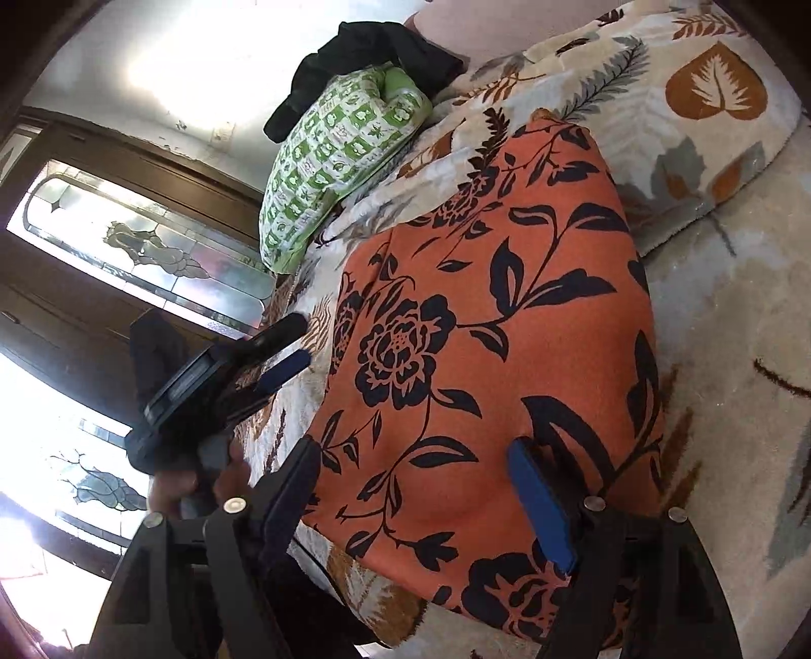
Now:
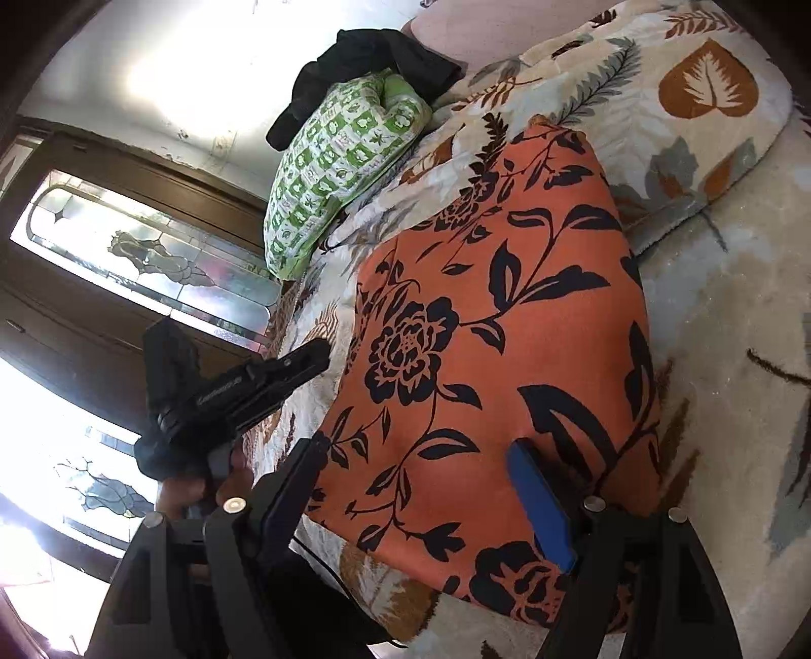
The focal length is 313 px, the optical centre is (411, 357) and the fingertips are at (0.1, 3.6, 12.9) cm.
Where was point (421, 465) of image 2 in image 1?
[414, 472]
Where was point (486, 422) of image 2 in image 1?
[484, 431]
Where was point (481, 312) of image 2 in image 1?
[481, 313]
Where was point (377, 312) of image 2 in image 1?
[368, 308]
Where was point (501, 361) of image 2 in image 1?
[501, 368]
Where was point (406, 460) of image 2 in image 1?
[397, 466]
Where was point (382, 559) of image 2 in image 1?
[371, 566]
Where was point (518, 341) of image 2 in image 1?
[520, 347]
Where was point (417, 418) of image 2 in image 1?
[410, 424]
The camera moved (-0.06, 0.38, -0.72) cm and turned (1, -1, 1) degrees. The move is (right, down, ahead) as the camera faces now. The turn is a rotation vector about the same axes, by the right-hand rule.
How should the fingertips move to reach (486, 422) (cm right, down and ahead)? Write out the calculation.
Match in image 1: (484, 431)
Lens distortion: small
With the camera's turn undone = (484, 431) rotated by (-1, 1, -1) degrees = (491, 436)
Disparity in y = 436 - 422 = 14 px
Pixels from centre = 436 - 357 = 79 px
Depth = (focal length * move down - pixels from centre * move ahead) / disparity = (313 * 0.38 - 79 * (-0.72)) / 14 = (118.94 - (-56.88)) / 14 = 175.82 / 14 = 12.6 cm
Right of the camera = (x - centre x) * depth / focal length = (486 - 411) * 12.6 / 313 = 3.0 cm
Down from the camera = (y - centre y) * depth / focal length = (422 - 357) * 12.6 / 313 = 2.6 cm
Offset = (right, down, depth) - fingertips = (3.0, 2.6, 12.6) - (0.1, 3.6, 12.9) = (2.9, -1.0, -0.3) cm
Between the fingers? maybe
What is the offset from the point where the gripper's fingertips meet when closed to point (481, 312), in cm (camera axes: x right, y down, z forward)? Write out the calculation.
Match in image 1: (481, 313)
Lens distortion: small
With the camera's turn undone = (481, 313) rotated by (-1, 1, -1) degrees = (486, 317)
Disparity in x = 486 - 481 = 5 px, too small to triangulate
Depth ~ 15.2 cm
Right of the camera ~ 3.5 cm
Down from the camera ~ -2.3 cm
Offset = (right, down, depth) - fingertips = (3.5, -2.3, 15.2) - (0.1, 3.6, 12.9) = (3.4, -5.9, 2.3) cm
Between the fingers? no
